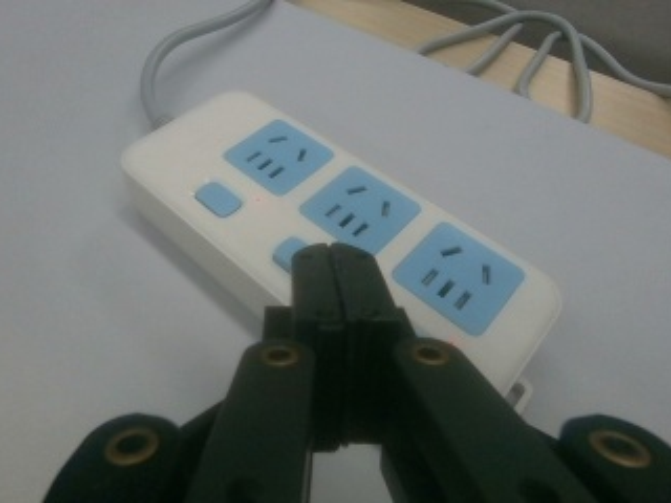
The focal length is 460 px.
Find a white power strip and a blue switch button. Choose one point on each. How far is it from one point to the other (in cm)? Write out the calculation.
White power strip: pixel (250, 189), depth ≈ 17.6 cm
Blue switch button: pixel (217, 198), depth ≈ 17.3 cm
Gap across the image ≈ 1.3 cm
Depth gap = 17.6 − 17.3 = 0.3 cm
Straight-line distance = √(gap across the image² + depth gap²) = √(1.3² + 0.3²) = 1.3 cm
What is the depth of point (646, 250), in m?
0.199
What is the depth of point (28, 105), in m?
0.252
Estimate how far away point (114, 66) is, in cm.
27.6
